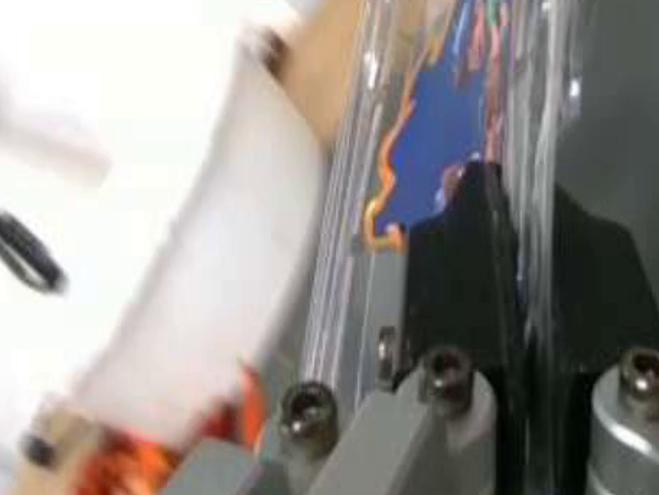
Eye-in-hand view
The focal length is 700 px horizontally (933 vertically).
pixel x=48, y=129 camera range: 85.5 centimeters
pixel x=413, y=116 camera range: 16.0 centimeters
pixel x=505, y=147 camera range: 12.8 centimeters
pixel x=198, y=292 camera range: 40.0 centimeters
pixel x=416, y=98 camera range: 16.0 centimeters
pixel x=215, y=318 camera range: 41.0 centimeters
